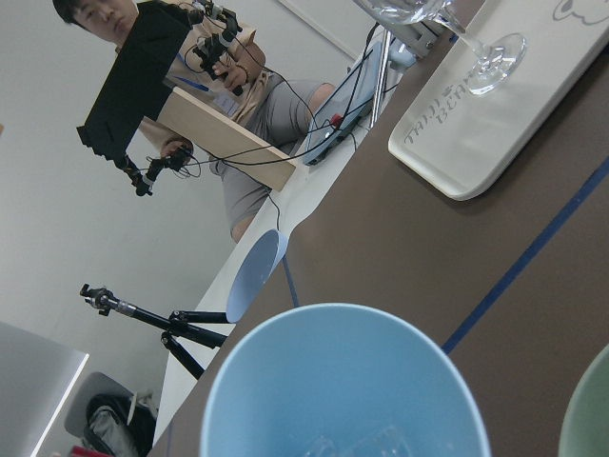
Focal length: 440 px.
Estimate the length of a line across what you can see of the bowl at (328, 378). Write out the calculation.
Physical span ≈ 8.8 cm
Opposite edges: (215, 380), (462, 380)
Span in the image = 462 - 215 = 247 px
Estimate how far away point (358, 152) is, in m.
0.664
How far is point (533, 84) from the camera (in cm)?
39.4
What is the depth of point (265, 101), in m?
1.606
